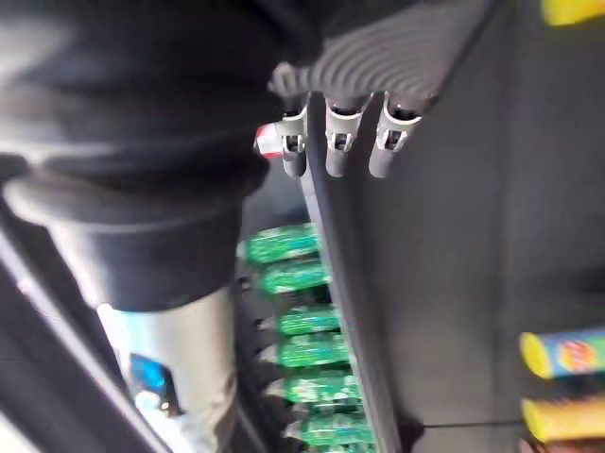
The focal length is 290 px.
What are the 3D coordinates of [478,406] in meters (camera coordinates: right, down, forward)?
(0.464, 0.428, 0.717)

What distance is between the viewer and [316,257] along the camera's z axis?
543 mm

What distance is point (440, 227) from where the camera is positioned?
1.775 feet

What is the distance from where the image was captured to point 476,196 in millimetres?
505

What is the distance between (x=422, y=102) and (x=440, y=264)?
1.789 feet

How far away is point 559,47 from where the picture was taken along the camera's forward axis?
0.394m

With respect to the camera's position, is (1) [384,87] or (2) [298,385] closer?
(1) [384,87]

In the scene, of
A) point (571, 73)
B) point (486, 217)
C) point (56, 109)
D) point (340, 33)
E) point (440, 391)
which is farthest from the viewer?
point (440, 391)

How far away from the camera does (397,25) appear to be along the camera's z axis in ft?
0.206

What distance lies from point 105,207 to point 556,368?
589mm

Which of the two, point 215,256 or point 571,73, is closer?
point 215,256

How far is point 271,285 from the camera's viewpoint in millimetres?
553

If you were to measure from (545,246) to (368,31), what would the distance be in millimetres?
639

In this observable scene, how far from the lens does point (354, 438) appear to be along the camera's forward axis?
1.844 feet

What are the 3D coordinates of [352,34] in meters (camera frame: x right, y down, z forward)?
(0.013, -0.046, 0.065)

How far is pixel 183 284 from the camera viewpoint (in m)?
0.071

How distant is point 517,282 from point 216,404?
65.7 cm

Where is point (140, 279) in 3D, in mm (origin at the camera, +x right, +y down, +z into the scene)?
(-35, 10, 66)

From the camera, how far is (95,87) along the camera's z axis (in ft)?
0.135

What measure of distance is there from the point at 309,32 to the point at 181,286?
6.2 centimetres

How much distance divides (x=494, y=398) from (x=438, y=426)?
6.64 inches

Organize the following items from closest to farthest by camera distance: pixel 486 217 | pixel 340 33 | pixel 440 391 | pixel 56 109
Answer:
1. pixel 56 109
2. pixel 340 33
3. pixel 486 217
4. pixel 440 391

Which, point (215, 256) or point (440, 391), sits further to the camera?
point (440, 391)
